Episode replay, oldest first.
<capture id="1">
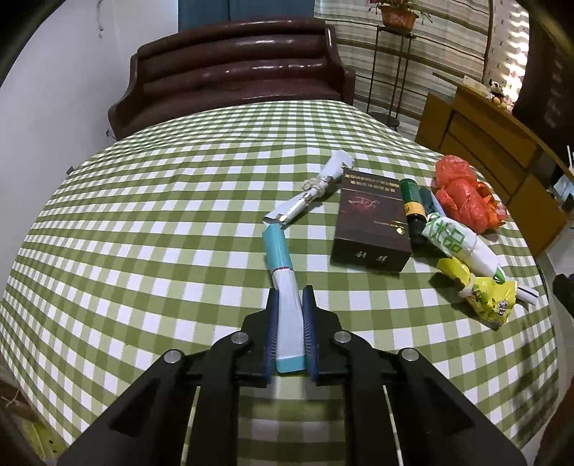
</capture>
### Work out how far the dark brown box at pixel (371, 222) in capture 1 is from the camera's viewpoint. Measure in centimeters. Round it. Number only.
15

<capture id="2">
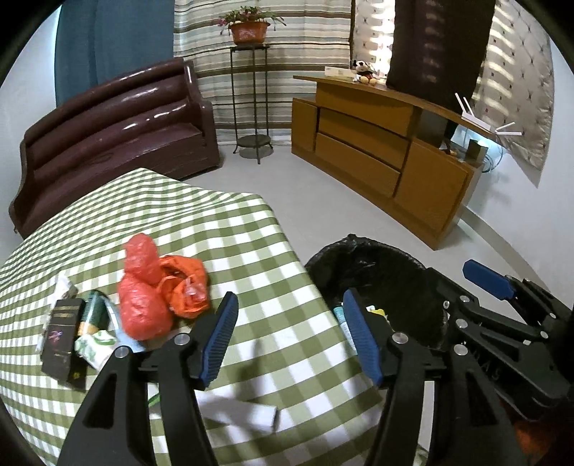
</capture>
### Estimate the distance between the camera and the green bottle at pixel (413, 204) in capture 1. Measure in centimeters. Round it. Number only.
16

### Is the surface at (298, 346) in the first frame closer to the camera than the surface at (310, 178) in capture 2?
Yes

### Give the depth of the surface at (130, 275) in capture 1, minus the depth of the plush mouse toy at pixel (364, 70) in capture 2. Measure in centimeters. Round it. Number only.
-94

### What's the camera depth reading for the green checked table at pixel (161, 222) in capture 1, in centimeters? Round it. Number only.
18

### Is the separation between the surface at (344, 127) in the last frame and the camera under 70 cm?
No

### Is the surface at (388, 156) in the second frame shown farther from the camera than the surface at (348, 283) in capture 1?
Yes

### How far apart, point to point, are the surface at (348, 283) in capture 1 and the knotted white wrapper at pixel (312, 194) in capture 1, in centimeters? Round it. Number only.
8

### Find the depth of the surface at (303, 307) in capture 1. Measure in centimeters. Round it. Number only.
10

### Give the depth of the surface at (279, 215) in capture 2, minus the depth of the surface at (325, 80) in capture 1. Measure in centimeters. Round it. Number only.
-29

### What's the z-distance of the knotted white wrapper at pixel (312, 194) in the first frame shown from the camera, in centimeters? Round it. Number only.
18

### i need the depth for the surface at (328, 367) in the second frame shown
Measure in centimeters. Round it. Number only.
14

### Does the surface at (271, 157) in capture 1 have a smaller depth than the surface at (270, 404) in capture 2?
No

